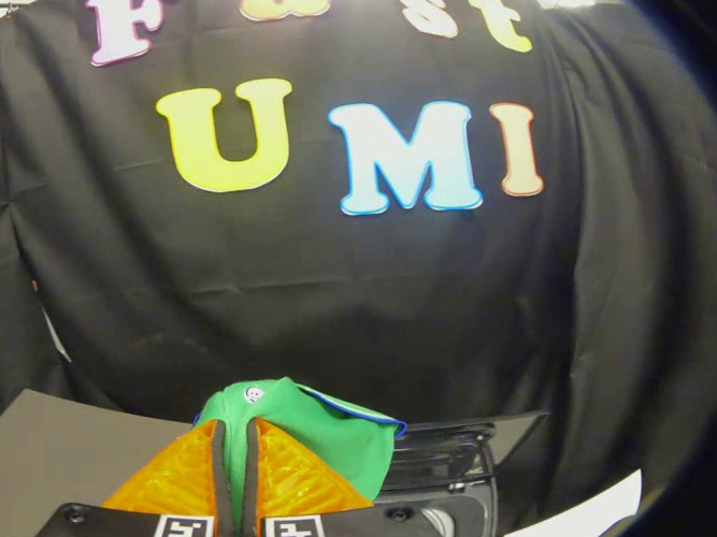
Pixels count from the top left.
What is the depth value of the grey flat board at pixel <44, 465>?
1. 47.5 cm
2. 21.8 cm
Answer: 2
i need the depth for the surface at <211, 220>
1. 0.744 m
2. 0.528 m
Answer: 1
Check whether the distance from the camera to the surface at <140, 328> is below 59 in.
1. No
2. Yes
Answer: 2
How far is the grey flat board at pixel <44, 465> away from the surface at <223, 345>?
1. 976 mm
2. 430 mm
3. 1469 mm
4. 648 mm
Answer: 4
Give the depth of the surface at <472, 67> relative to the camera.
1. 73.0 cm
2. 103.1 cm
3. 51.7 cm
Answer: 1
